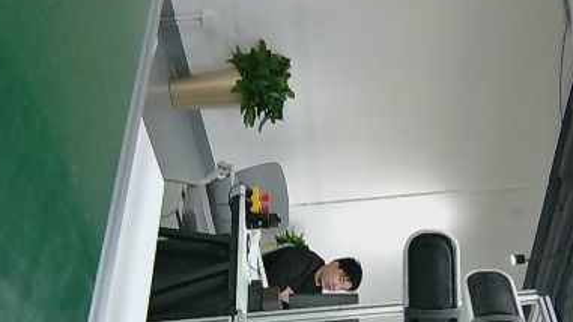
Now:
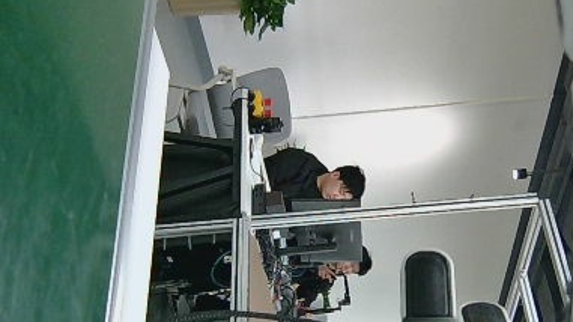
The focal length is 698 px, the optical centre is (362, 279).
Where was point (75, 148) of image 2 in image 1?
out of view
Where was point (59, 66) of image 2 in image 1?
out of view
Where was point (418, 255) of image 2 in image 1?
moved
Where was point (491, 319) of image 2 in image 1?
moved
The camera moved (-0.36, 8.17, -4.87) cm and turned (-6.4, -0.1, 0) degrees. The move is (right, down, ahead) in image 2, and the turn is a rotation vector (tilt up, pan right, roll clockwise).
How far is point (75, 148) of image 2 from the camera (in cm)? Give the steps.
Same point in image 1: out of view, so can't triangulate
Estimated depth ~ 28.7 cm
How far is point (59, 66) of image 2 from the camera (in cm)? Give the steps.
Same point in image 1: out of view, so can't triangulate
Estimated depth ~ 27.4 cm
